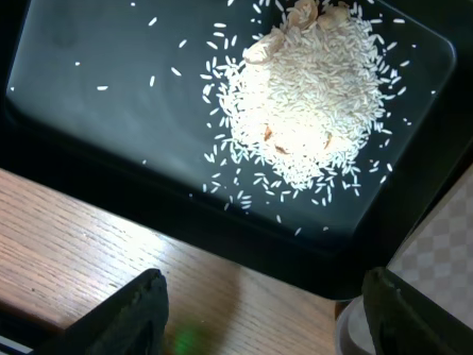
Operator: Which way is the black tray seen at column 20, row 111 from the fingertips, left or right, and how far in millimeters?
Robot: Maybe 153 millimetres left.
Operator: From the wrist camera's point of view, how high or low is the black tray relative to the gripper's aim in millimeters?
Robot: It's 7 millimetres up.
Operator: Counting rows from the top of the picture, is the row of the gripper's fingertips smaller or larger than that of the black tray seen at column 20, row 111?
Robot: The row number is larger for the gripper's fingertips.
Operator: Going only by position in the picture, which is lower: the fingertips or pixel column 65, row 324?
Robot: In the picture, pixel column 65, row 324 appears lower than the fingertips.
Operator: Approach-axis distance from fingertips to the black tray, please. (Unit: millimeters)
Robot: Approximately 138 millimetres.
